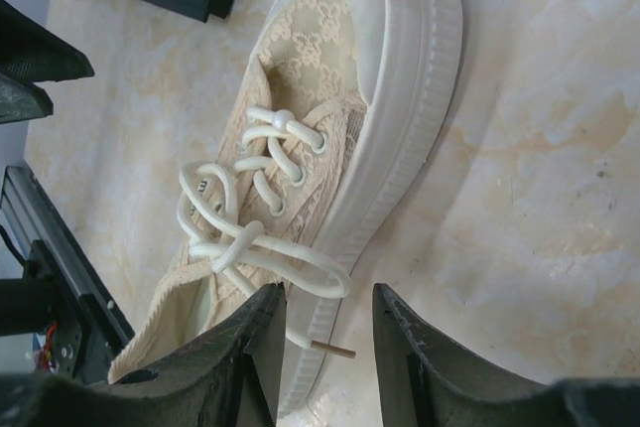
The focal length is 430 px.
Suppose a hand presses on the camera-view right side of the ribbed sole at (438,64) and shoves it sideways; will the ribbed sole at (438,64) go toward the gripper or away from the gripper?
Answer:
toward the gripper
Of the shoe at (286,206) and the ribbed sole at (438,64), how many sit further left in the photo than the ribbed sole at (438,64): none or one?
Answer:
one
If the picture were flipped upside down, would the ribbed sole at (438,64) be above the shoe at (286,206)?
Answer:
no
